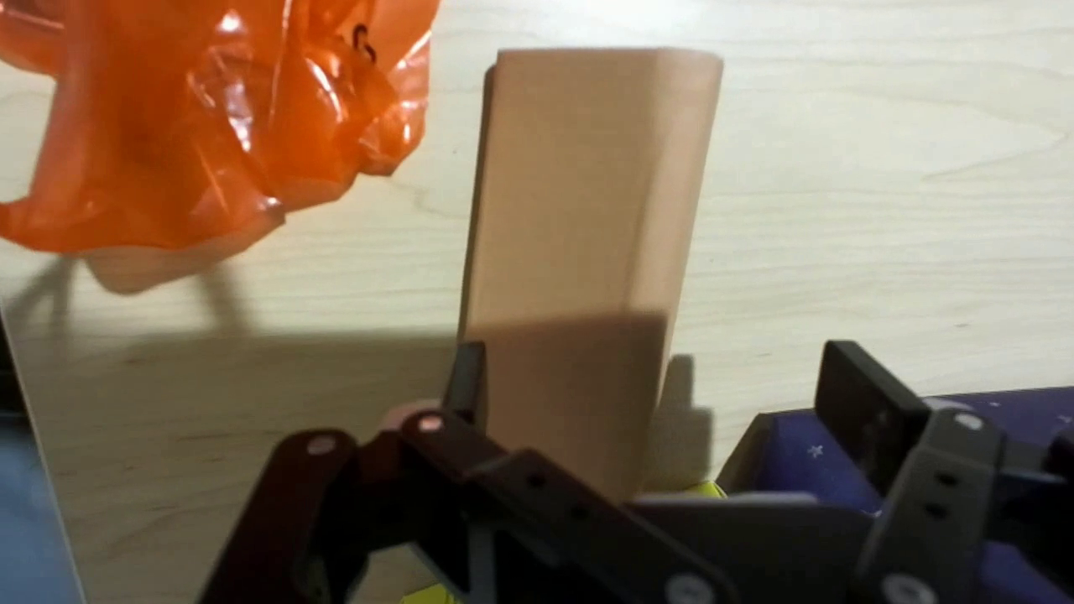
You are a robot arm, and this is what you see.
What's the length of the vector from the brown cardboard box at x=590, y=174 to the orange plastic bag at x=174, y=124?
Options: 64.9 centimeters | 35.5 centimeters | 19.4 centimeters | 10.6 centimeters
10.6 centimeters
